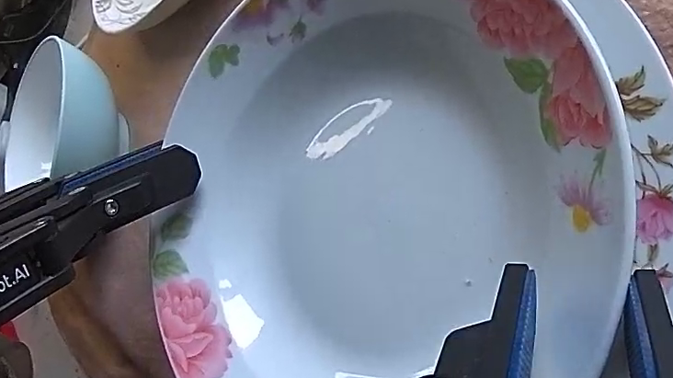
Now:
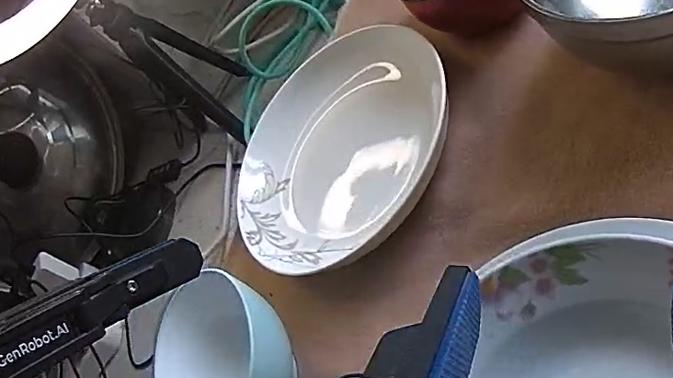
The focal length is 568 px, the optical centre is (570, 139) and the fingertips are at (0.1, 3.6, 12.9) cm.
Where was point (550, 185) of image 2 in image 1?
out of view
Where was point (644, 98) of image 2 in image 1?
out of view
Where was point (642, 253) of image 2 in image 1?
out of view
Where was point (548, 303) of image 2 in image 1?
[318, 20]
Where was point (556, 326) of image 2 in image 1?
[326, 51]
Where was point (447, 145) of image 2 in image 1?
out of view
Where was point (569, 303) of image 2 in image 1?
[340, 19]
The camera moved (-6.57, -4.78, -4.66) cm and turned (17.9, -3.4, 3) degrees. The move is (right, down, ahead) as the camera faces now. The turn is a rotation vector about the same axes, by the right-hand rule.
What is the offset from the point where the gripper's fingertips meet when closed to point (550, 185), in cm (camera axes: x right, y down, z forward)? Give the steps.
Same point in image 1: out of view, so can't triangulate
Estimated depth ≈ 29.2 cm
Right of the camera = (x - centre x) * depth / focal length = (550 - 570) * 29.2 / 568 = -1.0 cm
Down from the camera = (y - centre y) * depth / focal length = (185 - 139) * 29.2 / 568 = 2.4 cm
Offset = (right, down, depth) - fingertips = (-1.0, 2.4, 29.2) - (0.1, 3.6, 12.9) = (-1.1, -1.2, 16.3) cm
Between the fingers? no
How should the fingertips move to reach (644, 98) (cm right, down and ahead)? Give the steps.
Same point in image 1: out of view, so can't triangulate
Estimated depth ≈ 30.0 cm
Right of the camera = (x - centre x) * depth / focal length = (644 - 570) * 30.0 / 568 = 3.9 cm
Down from the camera = (y - centre y) * depth / focal length = (98 - 139) * 30.0 / 568 = -2.2 cm
Offset = (right, down, depth) - fingertips = (3.9, -2.2, 30.0) - (0.1, 3.6, 12.9) = (3.8, -5.8, 17.1) cm
Between the fingers? no
